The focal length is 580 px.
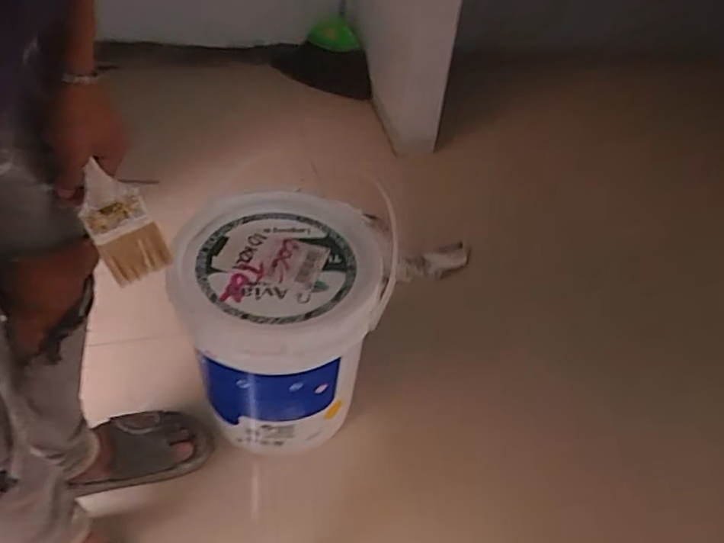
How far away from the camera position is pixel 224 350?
0.777 meters

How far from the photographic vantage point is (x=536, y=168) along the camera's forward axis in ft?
4.681

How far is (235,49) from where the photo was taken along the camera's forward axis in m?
2.010

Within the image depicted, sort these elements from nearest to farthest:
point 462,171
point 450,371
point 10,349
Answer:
point 10,349
point 450,371
point 462,171

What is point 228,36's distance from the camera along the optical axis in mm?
2018

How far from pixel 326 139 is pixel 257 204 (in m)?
0.926

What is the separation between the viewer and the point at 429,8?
5.032 ft

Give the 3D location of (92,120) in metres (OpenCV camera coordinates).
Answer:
(-0.256, -0.143, 0.553)

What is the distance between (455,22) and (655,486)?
1.400 metres

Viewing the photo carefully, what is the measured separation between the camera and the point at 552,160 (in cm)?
141.1

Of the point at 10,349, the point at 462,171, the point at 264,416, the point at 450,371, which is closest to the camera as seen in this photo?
the point at 10,349

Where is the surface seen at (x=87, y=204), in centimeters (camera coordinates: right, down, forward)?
(-27.1, -6.6, 57.3)

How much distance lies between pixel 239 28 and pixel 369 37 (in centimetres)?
48.8

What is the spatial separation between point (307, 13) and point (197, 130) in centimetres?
55.2

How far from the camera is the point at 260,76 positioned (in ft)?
6.467

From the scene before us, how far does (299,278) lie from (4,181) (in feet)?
1.298

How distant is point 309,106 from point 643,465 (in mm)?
1732

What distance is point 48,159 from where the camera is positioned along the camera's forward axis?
1.756 feet

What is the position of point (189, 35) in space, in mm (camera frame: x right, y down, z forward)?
(-598, -818, 2015)

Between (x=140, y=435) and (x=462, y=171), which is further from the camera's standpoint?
(x=462, y=171)

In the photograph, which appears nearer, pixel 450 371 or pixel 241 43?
pixel 450 371

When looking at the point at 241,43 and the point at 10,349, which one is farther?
the point at 241,43

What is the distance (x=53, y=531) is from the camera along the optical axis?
2.444ft
